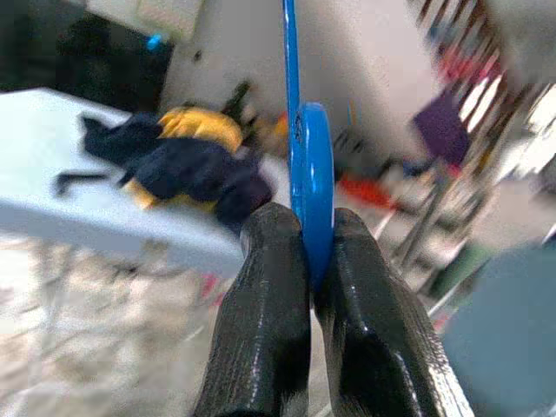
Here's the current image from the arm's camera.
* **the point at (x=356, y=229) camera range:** 3.2 in
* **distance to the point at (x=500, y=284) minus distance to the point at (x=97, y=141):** 17.5 in
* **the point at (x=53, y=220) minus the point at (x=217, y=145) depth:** -8.1 in
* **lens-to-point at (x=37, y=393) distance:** 35.4 in
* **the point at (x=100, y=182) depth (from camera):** 19.8 in
